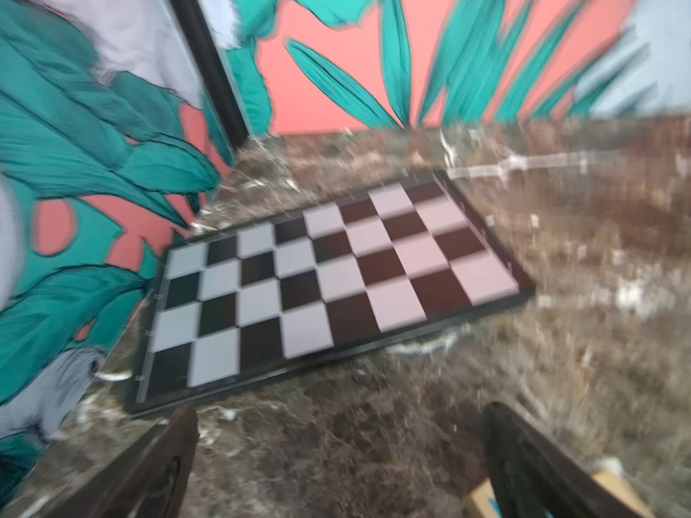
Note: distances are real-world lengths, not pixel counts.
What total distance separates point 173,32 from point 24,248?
0.948 ft

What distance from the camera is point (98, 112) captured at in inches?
10.48

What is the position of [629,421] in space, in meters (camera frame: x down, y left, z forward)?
(0.086, -0.161, 0.172)

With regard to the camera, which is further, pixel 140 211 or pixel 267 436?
pixel 140 211

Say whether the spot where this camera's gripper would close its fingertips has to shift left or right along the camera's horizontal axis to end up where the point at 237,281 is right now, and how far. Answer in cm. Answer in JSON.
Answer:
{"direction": "left", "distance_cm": 8.6}

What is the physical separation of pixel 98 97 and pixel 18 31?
6.4 cm

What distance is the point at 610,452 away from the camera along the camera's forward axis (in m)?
0.164

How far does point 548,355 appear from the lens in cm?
20.0

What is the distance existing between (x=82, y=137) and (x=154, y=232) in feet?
0.362

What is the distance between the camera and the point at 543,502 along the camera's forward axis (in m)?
0.073

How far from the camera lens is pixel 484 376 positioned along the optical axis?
0.196m

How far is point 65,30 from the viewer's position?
0.772 ft

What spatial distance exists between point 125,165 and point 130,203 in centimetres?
3.7

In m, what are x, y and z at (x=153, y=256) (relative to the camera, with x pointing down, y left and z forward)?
(-0.003, 0.224, 0.333)

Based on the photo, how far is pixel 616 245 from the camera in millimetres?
245

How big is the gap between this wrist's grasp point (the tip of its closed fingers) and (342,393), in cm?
11.2

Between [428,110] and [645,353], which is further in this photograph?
[428,110]

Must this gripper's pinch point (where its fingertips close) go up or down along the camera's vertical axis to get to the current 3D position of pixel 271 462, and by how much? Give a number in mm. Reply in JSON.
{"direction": "down", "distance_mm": 69}

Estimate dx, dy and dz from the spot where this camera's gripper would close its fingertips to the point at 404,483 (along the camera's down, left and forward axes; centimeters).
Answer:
(6.9, -3.6, 7.0)

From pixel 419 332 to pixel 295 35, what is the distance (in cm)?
38.4

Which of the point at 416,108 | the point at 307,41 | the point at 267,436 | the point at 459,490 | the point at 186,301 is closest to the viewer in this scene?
the point at 459,490

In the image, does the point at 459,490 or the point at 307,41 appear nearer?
the point at 459,490

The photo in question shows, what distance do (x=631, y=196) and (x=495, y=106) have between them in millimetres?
197

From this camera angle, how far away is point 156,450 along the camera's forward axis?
0.245 feet

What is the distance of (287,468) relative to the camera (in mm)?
177

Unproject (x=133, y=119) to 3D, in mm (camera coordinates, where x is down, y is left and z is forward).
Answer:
(-141, 229, 302)

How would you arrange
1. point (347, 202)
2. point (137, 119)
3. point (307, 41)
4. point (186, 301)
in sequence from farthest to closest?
point (307, 41) → point (137, 119) → point (347, 202) → point (186, 301)
